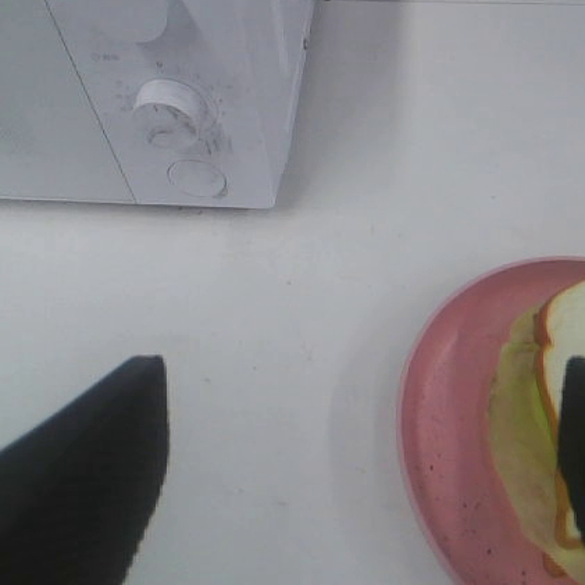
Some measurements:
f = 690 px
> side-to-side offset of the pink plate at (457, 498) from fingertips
It's 5.1cm right.
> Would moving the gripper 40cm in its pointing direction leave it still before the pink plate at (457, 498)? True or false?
false
